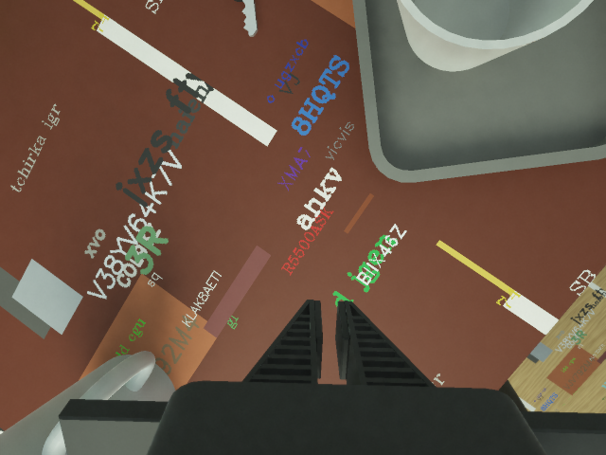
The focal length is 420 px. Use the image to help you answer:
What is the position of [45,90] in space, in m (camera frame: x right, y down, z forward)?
(-0.169, -0.090, 0.273)

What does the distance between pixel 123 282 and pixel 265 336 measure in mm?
103

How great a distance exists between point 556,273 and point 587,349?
3.205ft

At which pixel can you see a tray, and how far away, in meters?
(482, 100), 0.225 meters

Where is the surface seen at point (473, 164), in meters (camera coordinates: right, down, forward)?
(0.089, -0.033, 0.216)

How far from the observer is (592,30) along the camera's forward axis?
0.21 metres

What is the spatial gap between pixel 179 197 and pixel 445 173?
16.1 centimetres

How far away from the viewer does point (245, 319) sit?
26.7 centimetres

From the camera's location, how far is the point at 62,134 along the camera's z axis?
0.901ft

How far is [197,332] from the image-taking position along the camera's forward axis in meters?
0.27

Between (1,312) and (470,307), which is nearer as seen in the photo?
(470,307)

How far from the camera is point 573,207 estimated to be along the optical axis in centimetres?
22.6

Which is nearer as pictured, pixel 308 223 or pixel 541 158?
pixel 541 158

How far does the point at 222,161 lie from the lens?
257mm

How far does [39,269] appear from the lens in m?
0.29

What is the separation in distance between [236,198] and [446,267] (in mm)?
133

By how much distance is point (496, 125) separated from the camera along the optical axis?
22.5 centimetres

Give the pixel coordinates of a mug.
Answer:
[46, 416]
